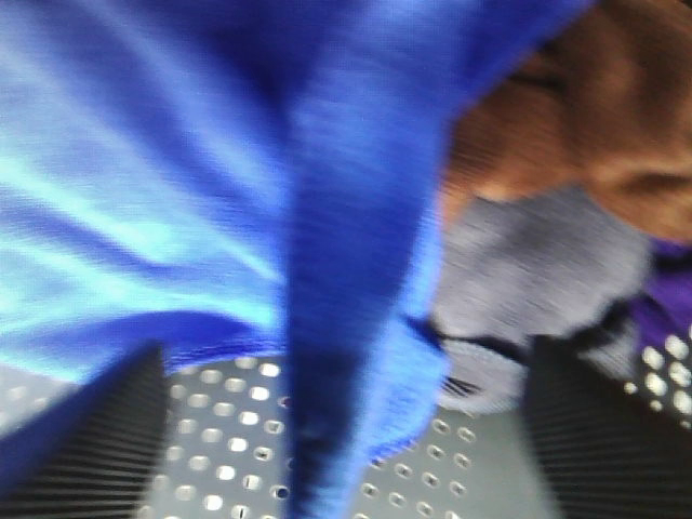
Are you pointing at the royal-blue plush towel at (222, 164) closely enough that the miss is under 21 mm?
No.

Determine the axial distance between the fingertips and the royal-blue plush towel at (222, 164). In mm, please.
42

